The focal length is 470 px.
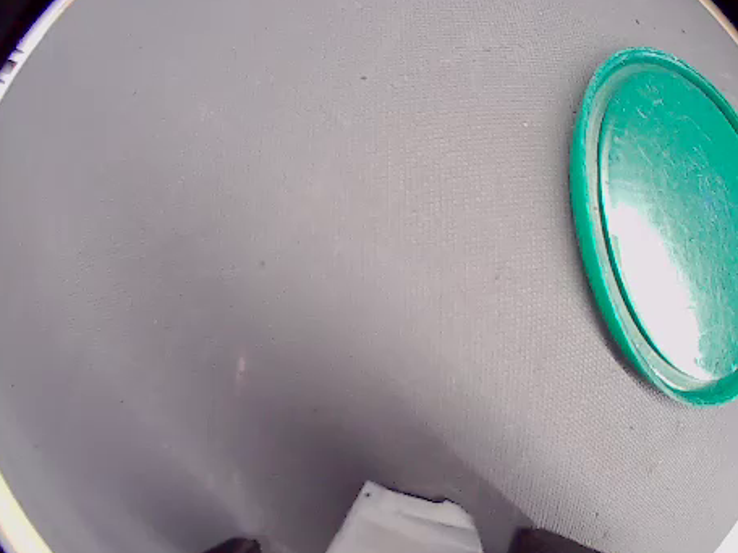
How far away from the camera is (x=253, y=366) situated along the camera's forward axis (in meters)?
0.08

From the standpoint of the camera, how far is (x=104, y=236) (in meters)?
0.08

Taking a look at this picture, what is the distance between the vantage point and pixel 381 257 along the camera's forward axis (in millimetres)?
78

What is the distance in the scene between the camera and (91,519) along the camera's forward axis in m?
0.08

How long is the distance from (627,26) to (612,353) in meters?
0.09

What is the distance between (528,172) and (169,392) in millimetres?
80

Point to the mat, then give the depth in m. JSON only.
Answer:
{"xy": [316, 196], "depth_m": 0.079}

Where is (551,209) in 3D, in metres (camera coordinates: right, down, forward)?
(0.032, -0.012, 0.076)

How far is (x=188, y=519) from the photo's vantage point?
3.09 inches

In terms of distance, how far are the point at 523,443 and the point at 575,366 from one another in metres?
0.02

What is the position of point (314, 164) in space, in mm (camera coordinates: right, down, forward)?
(-10, -20, 79)

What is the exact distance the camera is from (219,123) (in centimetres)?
8.1

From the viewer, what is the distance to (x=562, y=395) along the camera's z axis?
0.244 feet

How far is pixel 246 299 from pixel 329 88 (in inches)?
1.67

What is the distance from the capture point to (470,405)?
0.248ft
